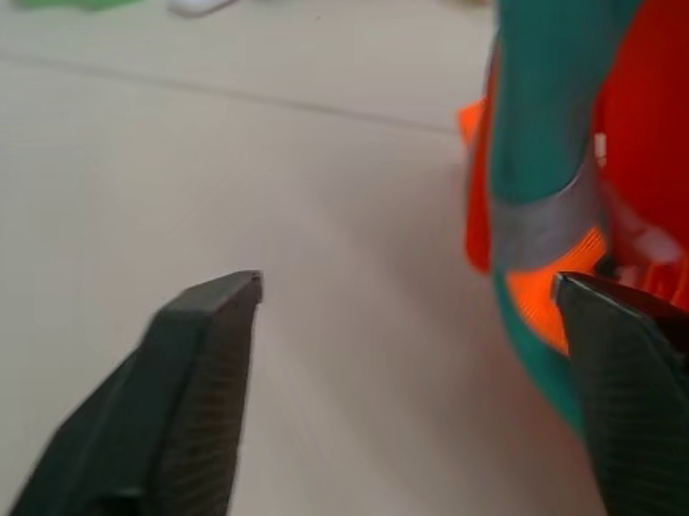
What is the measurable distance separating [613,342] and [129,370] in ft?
0.194

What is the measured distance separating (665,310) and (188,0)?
0.418m

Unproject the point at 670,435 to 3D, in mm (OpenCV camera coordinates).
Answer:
(34, 19, 65)

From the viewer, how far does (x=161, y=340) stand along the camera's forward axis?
0.072 m

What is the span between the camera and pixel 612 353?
3.15 inches

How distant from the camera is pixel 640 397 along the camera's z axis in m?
0.071

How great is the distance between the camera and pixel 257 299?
0.337 ft

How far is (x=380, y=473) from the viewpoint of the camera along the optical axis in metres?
0.172

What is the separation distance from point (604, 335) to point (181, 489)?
56mm

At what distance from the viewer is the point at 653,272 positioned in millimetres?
122

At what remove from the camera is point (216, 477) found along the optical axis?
7.5 centimetres

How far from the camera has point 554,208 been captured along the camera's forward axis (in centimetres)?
11.8

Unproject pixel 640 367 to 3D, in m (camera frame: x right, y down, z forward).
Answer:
(0.034, 0.013, 0.071)

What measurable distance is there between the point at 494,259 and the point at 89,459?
3.63 inches
